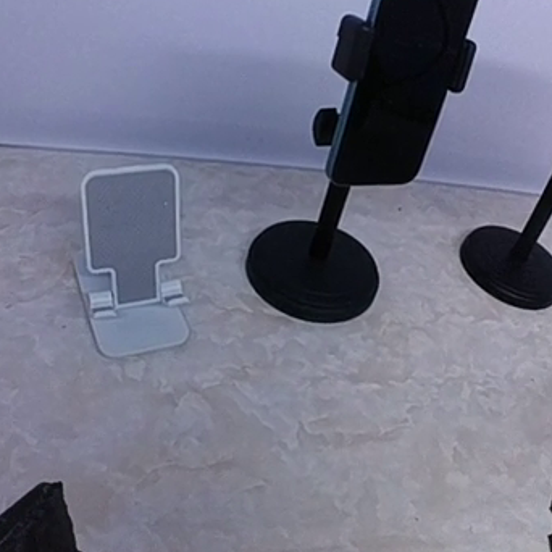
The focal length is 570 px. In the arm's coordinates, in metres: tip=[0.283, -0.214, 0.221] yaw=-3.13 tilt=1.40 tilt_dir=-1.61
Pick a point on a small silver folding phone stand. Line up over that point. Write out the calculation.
Small silver folding phone stand: at (131, 202)
Where the gripper would land: below the picture
Offset right in the picture ≈ -0.084 m
Offset up in the picture ≈ 0.250 m
Picture right, in the arm's axes = (cos(yaw), sin(yaw)) = (cos(-3.13), sin(-3.13)) = (-1.000, -0.012)
Picture up, in the arm's axes = (-sin(yaw), cos(yaw)) = (0.012, -1.000)
Move = offset right * picture right + offset up * picture up = -0.084 * (-1.000, -0.012) + 0.250 * (0.012, -1.000) = (0.087, -0.249) m
Goal = tip + move = (0.283, -0.214) + (0.087, -0.249) = (0.370, -0.463) m
Length of the move = sqrt(0.087^2 + (-0.249)^2) = 0.264 m
Already lined up (within 0.02 m)? 0.264 >= 0.02, so no
